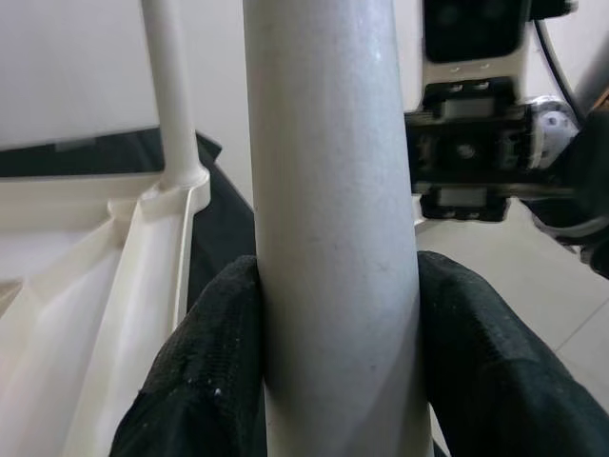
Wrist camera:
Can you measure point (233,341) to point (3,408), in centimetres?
Taking depth into account, point (233,341) and point (3,408) are 29.8 centimeters apart.

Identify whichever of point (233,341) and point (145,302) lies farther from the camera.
Of point (233,341) and point (145,302), the one sitting further away is point (145,302).

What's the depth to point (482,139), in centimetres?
Point (482,139) is at a depth of 16.5 centimeters.

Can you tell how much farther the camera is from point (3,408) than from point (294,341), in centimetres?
From the camera, point (3,408) is more distant than point (294,341) by 18.9 centimeters.

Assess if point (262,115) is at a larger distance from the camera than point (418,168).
nope

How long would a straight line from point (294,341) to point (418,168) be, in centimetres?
The 3D distance between point (294,341) and point (418,168) comes to 12.3 centimeters.

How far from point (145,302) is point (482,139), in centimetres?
Point (482,139) and point (145,302) sit about 29.6 centimeters from each other.

